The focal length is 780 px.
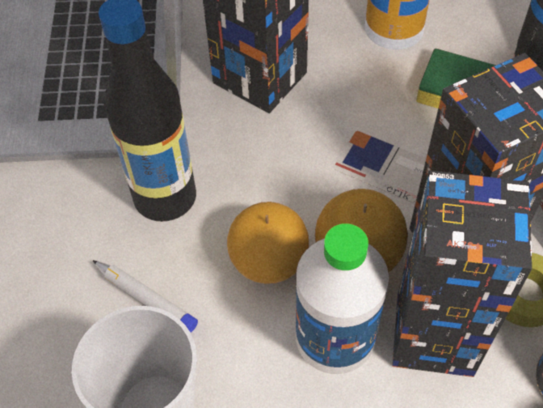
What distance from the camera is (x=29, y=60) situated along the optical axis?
0.830 m

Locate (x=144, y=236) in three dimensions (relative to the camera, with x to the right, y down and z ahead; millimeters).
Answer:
(-117, 30, 722)

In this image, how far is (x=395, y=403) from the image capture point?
0.631 meters

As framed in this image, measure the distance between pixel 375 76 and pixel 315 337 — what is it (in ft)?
1.105

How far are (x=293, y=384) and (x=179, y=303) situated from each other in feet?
0.403

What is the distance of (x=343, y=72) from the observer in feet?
2.719

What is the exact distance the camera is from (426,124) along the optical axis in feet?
2.586

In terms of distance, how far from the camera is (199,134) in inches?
30.96

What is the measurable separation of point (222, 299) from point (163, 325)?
4.44 inches

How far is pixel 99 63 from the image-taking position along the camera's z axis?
0.825 meters

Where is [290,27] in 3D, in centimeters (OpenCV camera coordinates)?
(1.8, -16.6, 74.0)

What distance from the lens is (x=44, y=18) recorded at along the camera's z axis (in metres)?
0.864

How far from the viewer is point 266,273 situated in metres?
0.652

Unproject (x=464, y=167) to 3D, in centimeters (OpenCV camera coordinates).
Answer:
(14.4, -2.7, 57.8)

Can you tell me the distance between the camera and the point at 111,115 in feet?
2.030
